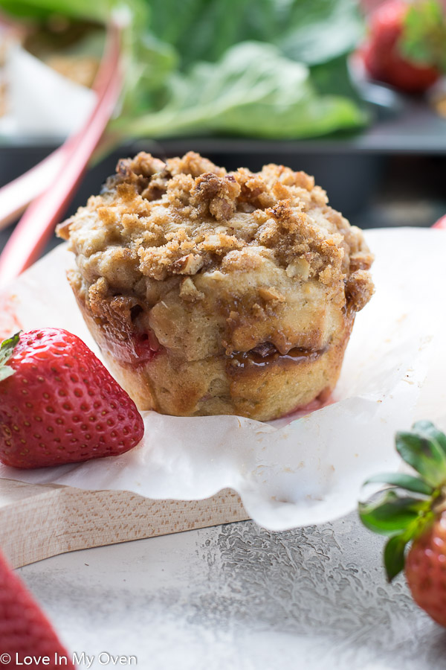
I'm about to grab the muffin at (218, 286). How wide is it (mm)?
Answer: 74 millimetres.
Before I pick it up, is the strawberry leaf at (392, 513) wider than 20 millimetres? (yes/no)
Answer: No.
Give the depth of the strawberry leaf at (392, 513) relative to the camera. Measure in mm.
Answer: 217 millimetres.
